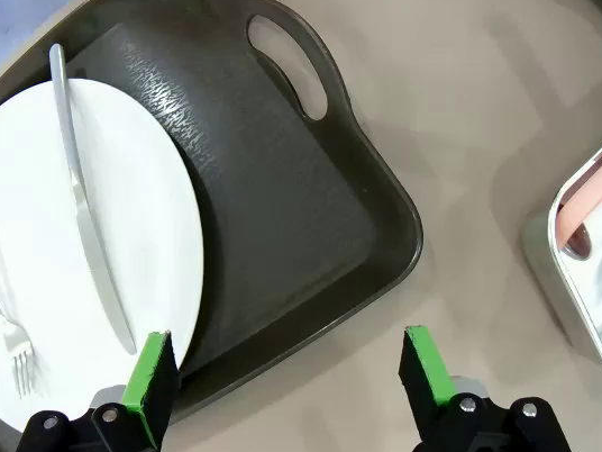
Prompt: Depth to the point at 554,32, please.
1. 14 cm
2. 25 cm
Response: 2. 25 cm

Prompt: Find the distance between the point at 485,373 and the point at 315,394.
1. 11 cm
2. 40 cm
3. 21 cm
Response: 1. 11 cm

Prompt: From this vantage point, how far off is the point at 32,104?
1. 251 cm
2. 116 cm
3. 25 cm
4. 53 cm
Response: 3. 25 cm

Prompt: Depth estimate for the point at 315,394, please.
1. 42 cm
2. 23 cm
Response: 2. 23 cm

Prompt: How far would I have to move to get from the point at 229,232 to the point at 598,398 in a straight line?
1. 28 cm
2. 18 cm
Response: 1. 28 cm

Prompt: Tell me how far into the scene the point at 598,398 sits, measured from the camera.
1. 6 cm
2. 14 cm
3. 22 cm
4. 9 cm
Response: 3. 22 cm

